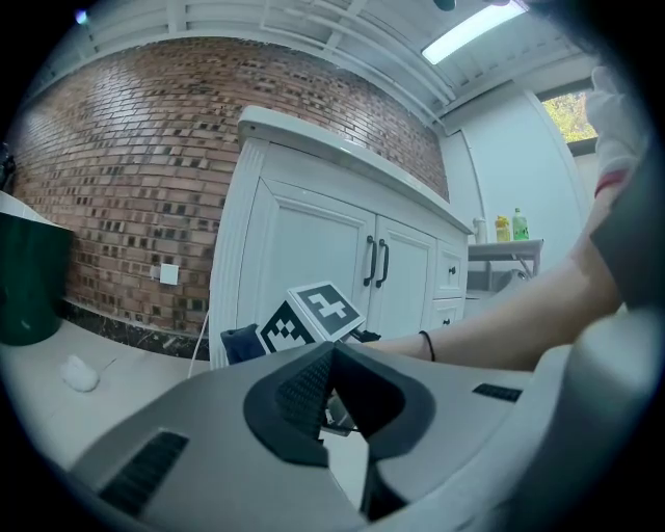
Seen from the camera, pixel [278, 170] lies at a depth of 29 cm.
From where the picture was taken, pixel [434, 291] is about 55 cm away.
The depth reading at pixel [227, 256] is 26 cm.
